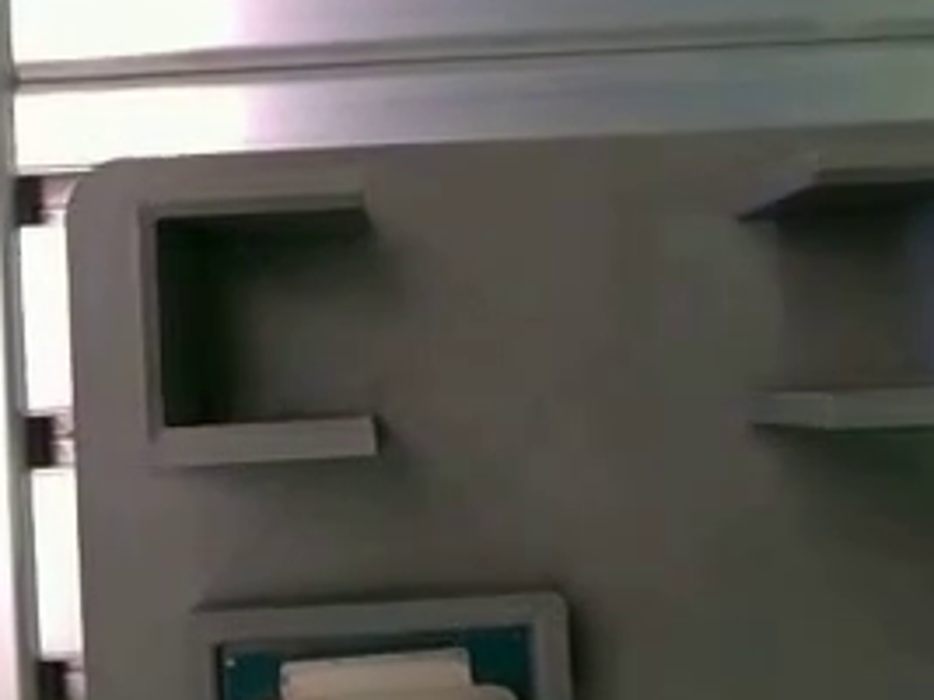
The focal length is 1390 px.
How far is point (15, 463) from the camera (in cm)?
22.8
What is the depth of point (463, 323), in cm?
22.4
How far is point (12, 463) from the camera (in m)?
0.228
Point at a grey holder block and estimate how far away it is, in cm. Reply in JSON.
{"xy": [918, 267], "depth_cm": 21.9}
